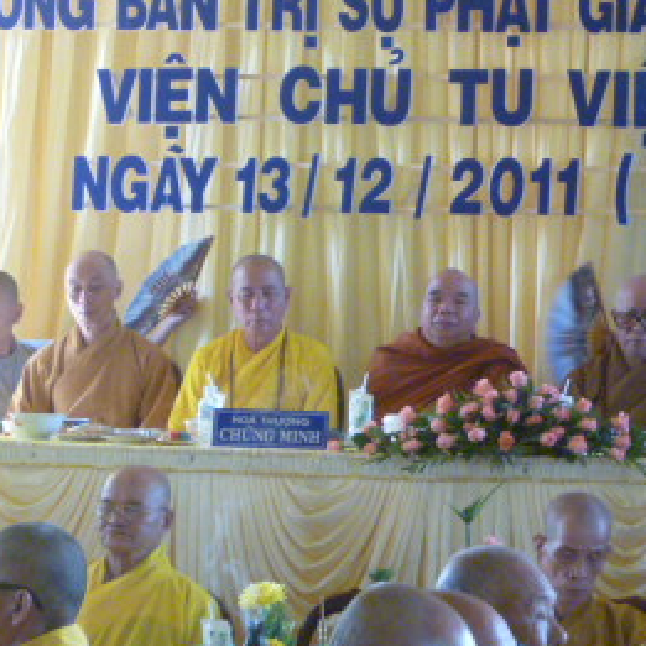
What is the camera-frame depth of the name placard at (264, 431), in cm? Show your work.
Edge pixels: (212, 427), (332, 431)
Physical size across the line of sight: about 32.7 cm
Apparent size = sqrt((332 - 212)^2 + (431 - 427)^2) = 120 px
Focal length: about 2830 px
Distance from the camera = focal length * physical size / apparent size = 2830 * 32.7 / 120 = 771.2 cm
